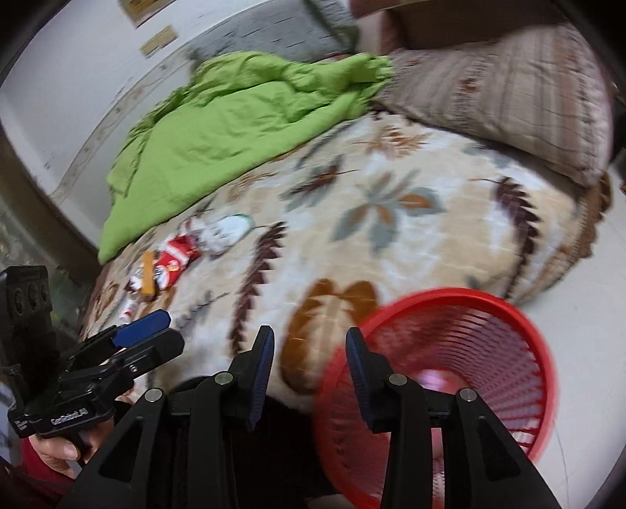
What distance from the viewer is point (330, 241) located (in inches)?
12.01

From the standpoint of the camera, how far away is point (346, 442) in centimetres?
17.2

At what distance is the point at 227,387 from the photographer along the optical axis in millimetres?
72

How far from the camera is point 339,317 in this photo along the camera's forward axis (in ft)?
0.813

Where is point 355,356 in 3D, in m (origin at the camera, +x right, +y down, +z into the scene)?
(0.020, 0.038, 0.100)

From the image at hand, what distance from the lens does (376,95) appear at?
0.509m

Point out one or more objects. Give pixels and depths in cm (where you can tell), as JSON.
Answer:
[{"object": "blurred pink scrap", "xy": [431, 379]}, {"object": "leaf-print blanket", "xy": [391, 243], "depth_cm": 26.5}]

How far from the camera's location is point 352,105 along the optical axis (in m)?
0.552

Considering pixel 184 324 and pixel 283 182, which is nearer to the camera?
pixel 184 324

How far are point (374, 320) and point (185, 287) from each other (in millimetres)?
338

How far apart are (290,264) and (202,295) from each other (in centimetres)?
16.0

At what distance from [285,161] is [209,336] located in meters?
0.459

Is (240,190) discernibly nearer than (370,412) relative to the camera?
No

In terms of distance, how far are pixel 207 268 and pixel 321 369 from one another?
277 mm

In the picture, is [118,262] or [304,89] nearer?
[304,89]

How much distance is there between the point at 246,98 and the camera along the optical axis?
62.6 centimetres

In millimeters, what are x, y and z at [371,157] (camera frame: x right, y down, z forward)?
(111, -200, 380)

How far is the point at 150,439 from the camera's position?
44 mm
